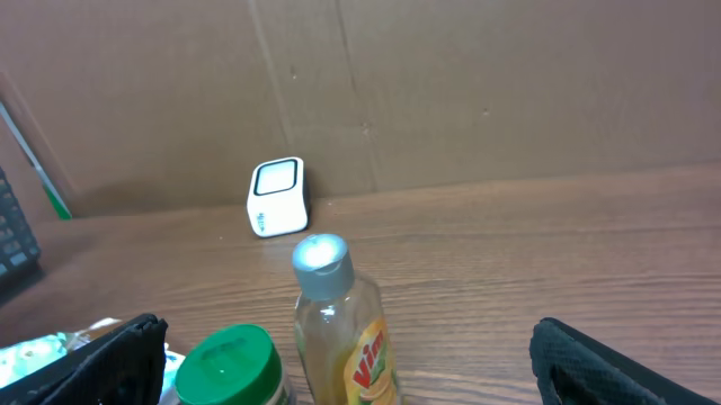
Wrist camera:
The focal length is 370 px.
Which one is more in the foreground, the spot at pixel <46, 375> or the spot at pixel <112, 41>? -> the spot at pixel <46, 375>
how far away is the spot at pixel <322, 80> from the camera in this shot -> approx. 0.596 meters
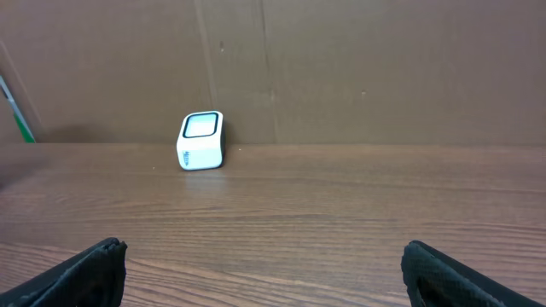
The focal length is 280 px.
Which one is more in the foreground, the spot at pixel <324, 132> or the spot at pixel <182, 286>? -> the spot at pixel <182, 286>
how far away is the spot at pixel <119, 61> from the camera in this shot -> approx. 0.680 meters
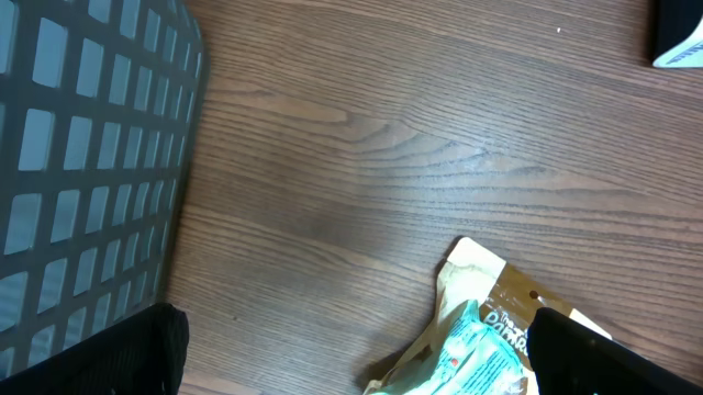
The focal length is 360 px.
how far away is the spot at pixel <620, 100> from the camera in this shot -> approx. 0.314 meters
